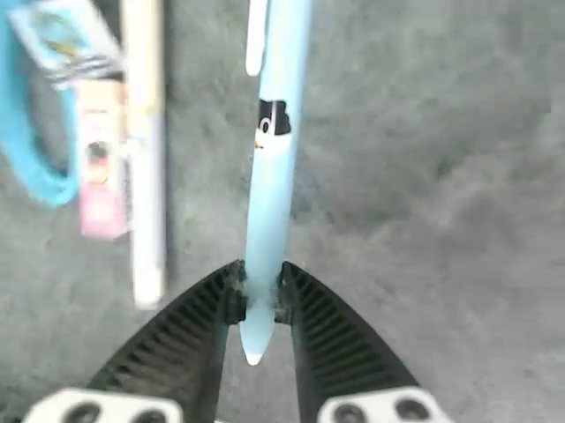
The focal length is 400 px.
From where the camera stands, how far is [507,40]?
6.36 inches

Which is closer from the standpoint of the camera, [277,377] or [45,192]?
[45,192]

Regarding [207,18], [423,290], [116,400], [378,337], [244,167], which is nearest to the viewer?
[116,400]

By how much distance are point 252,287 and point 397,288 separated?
0.327 feet

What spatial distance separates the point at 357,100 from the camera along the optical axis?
16.8 centimetres

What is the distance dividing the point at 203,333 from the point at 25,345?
0.17 m

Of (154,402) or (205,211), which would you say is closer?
(154,402)

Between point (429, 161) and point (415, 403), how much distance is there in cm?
12.4

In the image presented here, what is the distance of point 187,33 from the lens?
15.9cm

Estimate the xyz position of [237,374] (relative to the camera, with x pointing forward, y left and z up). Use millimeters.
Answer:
(210, 28, -86)

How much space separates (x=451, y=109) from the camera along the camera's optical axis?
0.17 metres

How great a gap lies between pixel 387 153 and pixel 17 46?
159 millimetres

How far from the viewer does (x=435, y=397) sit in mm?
222

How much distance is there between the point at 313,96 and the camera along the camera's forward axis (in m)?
0.17

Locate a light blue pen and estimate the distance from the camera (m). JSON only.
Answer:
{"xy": [276, 158], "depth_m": 0.117}

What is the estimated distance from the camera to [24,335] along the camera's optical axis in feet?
0.67

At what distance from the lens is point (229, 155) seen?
17.6cm

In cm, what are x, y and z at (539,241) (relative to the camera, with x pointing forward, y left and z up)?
(19.4, -12.1, -1.5)
